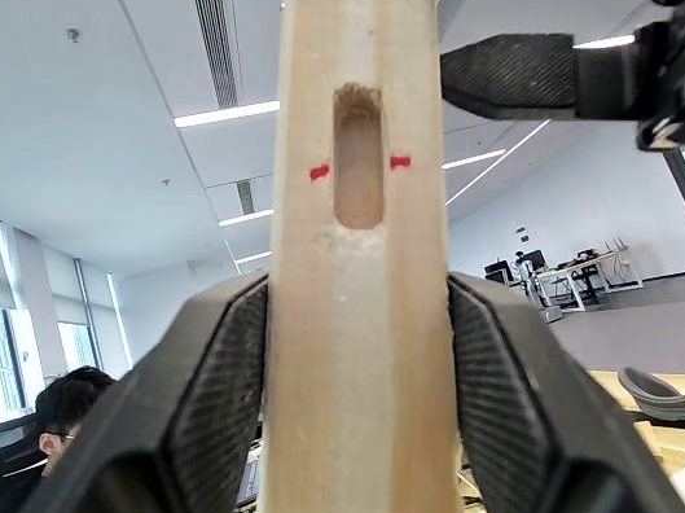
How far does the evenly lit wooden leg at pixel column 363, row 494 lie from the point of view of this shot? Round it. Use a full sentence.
The evenly lit wooden leg at pixel column 363, row 494 is at a depth of 0.07 m.
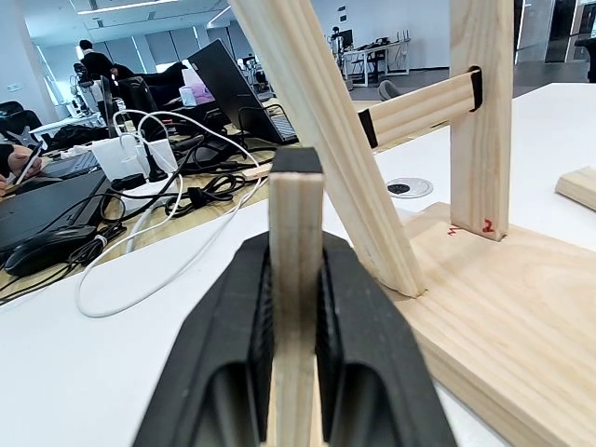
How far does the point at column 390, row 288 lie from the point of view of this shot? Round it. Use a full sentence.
The point at column 390, row 288 is at a depth of 0.18 m.
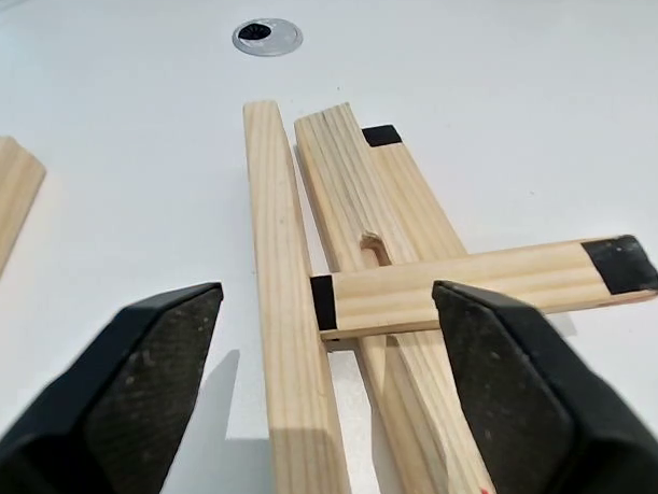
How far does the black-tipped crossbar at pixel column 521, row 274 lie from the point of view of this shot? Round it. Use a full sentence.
The black-tipped crossbar at pixel column 521, row 274 is at a depth of 0.13 m.
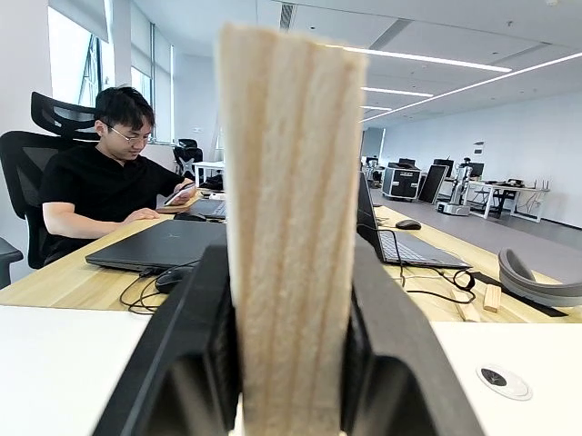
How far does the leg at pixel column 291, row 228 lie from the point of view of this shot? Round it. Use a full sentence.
The leg at pixel column 291, row 228 is at a depth of 0.06 m.
